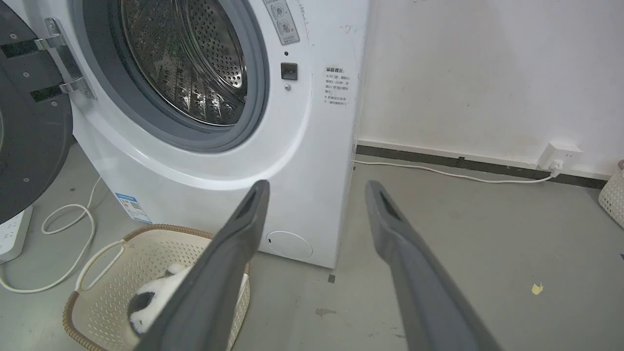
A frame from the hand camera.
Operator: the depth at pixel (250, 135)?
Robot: 412 mm
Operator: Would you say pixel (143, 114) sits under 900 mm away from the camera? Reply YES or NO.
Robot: YES
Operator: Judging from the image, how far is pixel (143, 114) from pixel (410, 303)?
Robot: 548 mm
